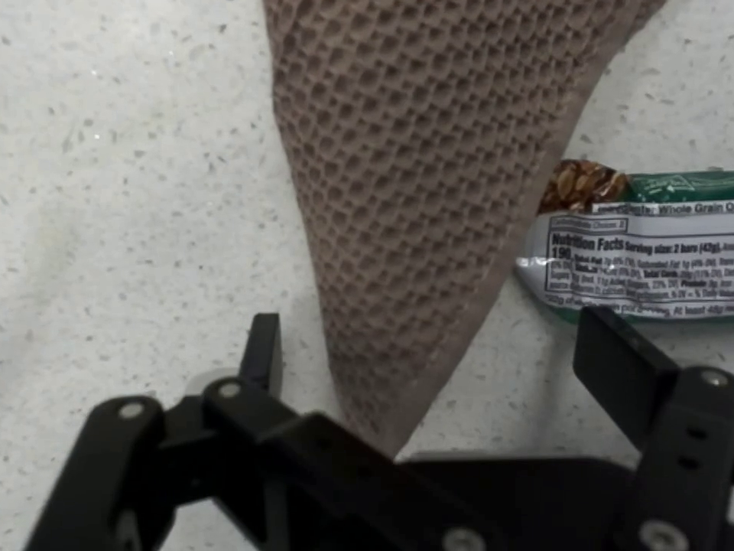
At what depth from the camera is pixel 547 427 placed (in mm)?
199

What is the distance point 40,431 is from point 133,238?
0.269 ft

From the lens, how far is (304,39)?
132 mm

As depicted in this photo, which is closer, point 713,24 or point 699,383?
point 699,383

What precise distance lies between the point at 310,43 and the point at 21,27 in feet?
0.29

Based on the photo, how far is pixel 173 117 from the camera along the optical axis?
0.528 feet

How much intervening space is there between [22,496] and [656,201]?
0.23 m

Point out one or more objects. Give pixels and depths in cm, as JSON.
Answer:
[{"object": "towel", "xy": [427, 191], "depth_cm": 13.8}, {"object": "counter", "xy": [60, 191], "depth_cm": 16.6}]

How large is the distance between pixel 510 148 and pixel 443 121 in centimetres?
1.9

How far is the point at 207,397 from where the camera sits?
0.11 meters

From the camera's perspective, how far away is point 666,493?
80 mm

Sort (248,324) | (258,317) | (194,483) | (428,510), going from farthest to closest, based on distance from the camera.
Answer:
(248,324), (258,317), (194,483), (428,510)

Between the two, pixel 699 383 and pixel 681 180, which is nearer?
pixel 699 383

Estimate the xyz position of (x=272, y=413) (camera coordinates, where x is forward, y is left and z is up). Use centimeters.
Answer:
(10.3, 1.8, -2.6)

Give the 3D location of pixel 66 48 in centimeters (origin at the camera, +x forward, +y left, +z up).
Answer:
(15.4, 8.6, 6.5)

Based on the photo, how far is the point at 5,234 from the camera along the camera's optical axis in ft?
0.56

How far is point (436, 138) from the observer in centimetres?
13.5

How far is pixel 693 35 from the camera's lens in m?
0.16
